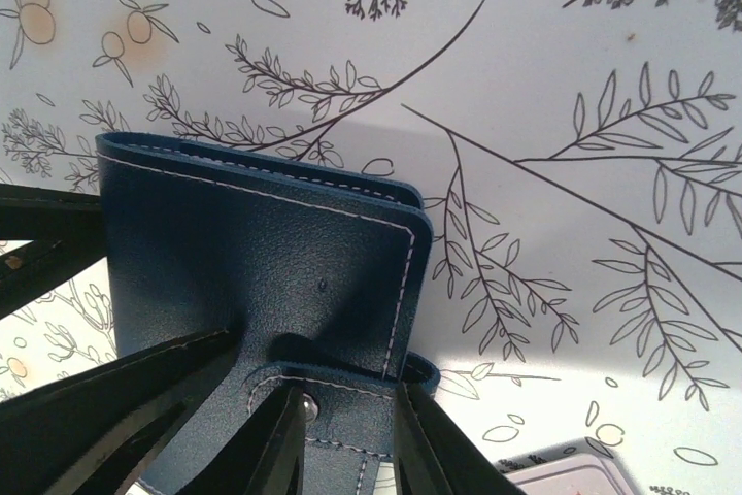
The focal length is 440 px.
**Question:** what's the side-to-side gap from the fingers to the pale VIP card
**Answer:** right 0.052 m

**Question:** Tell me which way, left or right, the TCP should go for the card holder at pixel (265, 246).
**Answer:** left

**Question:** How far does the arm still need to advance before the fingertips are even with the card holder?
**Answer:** about 0.011 m

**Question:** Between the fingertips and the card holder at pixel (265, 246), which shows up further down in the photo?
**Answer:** the fingertips

